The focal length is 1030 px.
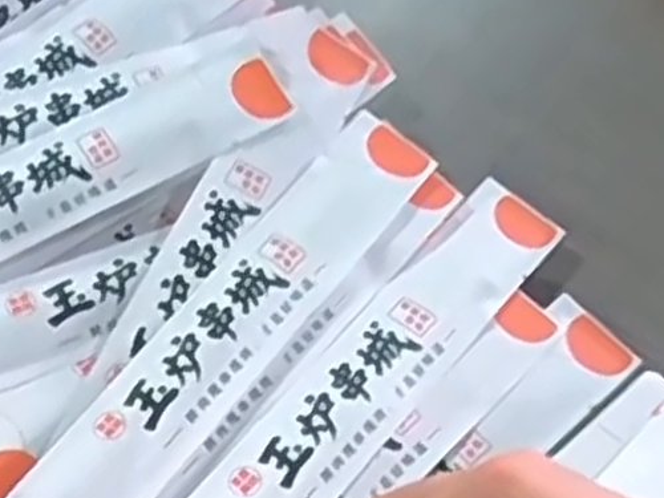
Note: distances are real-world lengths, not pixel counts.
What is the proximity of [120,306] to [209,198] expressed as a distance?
0.063m

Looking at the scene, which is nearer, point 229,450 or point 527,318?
point 229,450

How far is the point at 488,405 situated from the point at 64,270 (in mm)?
191

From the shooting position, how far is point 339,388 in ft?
1.427

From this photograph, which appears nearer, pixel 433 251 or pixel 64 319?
pixel 64 319

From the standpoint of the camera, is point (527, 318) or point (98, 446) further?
point (527, 318)

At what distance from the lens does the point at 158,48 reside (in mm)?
494

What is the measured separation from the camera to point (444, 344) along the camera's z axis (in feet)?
1.496

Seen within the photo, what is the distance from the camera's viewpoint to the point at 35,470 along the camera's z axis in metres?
0.390

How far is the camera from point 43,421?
1.323 feet

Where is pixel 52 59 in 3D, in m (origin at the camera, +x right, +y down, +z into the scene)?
(-0.131, -0.089, 0.477)

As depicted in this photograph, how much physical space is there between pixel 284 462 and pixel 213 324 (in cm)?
6.5

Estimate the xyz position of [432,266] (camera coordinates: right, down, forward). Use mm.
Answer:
(45, 8, 475)

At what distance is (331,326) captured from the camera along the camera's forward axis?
0.447 m

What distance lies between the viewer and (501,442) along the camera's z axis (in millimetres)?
443

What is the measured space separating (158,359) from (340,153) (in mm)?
135

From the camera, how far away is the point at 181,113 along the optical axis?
1.524ft

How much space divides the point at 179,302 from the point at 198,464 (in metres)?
0.070

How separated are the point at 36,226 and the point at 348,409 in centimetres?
15.3

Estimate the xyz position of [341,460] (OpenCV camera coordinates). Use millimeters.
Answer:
(4, 86, 419)

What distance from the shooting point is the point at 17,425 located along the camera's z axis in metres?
0.401
